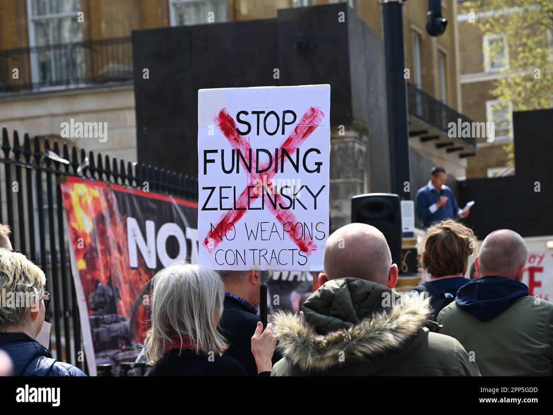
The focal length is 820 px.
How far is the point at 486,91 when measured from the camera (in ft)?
136

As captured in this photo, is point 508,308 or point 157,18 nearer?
point 508,308

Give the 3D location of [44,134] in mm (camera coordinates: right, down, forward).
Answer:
(-6101, -1923, 21566)

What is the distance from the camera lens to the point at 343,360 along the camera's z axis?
2766 mm

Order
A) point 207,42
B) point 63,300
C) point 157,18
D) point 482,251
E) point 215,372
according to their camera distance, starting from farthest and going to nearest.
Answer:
point 157,18 > point 207,42 > point 63,300 > point 482,251 > point 215,372

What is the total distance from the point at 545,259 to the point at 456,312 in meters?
10.3

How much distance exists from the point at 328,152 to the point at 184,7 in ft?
62.8

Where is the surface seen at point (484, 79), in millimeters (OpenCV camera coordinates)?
(10513, -6484, 41588)

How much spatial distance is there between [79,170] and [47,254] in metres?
9.41

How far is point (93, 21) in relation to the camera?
886 inches

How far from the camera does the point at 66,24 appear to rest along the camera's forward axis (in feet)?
75.6

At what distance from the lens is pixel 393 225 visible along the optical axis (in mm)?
6878

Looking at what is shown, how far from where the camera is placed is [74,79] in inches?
871

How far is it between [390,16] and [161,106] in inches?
206

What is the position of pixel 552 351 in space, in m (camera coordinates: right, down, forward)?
(1.26, 0.66, 3.75)

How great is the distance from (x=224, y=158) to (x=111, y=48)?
18.5 meters

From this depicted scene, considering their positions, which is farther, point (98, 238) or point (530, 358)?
point (98, 238)

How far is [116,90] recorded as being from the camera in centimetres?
2106

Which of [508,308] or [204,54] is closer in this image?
[508,308]

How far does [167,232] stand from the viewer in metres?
9.04

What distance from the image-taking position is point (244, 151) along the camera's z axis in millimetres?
4445

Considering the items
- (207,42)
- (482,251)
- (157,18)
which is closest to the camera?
(482,251)

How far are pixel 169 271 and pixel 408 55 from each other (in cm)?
2561
